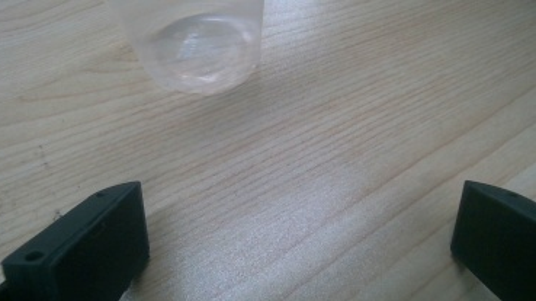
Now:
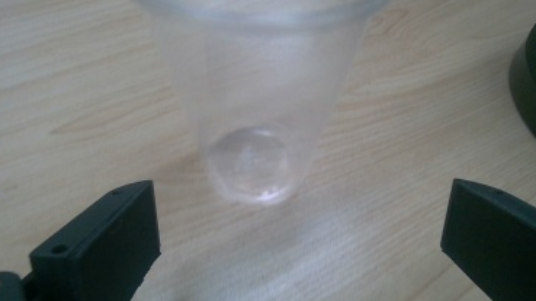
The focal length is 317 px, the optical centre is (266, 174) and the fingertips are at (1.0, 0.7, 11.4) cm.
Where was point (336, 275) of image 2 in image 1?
[282, 165]
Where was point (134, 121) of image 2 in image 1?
[68, 10]
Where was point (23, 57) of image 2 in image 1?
out of view
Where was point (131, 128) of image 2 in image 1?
[64, 18]
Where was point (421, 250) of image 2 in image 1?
[390, 141]
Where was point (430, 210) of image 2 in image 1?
[406, 98]
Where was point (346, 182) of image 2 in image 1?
[307, 69]
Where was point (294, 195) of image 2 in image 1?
[243, 83]
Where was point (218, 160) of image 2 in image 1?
[159, 49]
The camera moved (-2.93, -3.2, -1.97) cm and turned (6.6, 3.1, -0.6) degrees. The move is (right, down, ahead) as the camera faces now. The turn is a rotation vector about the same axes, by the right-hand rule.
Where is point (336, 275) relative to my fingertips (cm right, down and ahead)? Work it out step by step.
Same point in image 1: (282, 165)
Lens distortion: small
With the camera's turn undone = (282, 165) rotated by (-6.6, -3.1, 0.6) degrees = (265, 202)
Parallax in y = 202 - 275 = -73 px
Pixels from centre = 202 - 174 = 28 px
Depth = (focal length × move down - pixels from centre × move ahead) / parallax = (317 × (-3.2) - 28 × (-1.97)) / (-73) = (-1014.4 - (-55.16)) / (-73) = -959.24 / (-73) = 13.1 cm
Right of the camera = (x - centre x) × depth / focal length = (336 - 266) × 13.1 / 317 = 2.9 cm
Down from the camera = (y - centre y) × depth / focal length = (275 - 174) × 13.1 / 317 = 4.2 cm
Offset = (right, down, depth) - fingertips = (2.9, 4.2, 13.1) - (1.0, 0.7, 11.4) = (1.9, 3.5, 1.7) cm
Is that point where the fingertips would close? no
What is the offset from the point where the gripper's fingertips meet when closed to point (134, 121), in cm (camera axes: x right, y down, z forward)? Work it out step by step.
Same point in image 1: (68, 10)
Lens distortion: small
With the camera's turn undone = (68, 10) rotated by (-6.6, -3.1, 0.6) degrees = (56, 47)
Parallax in x = 56 - 134 = -78 px
Pixels from centre = 56 - 266 = -210 px
Depth = (focal length × move right - pixels from centre × move ahead) / parallax = (317 × (-2.93) - (-210) × (-1.97)) / (-78) = (-928.81 - 413.7) / (-78) = -1342.51 / (-78) = 17.2 cm
Right of the camera = (x - centre x) × depth / focal length = (134 - 266) × 17.2 / 317 = -7.2 cm
Down from the camera = (y - centre y) × depth / focal length = (121 - 174) × 17.2 / 317 = -2.9 cm
Offset = (right, down, depth) - fingertips = (-7.2, -2.9, 17.2) - (1.0, 0.7, 11.4) = (-8.2, -3.6, 5.8) cm
Is that point where the fingertips would close? no
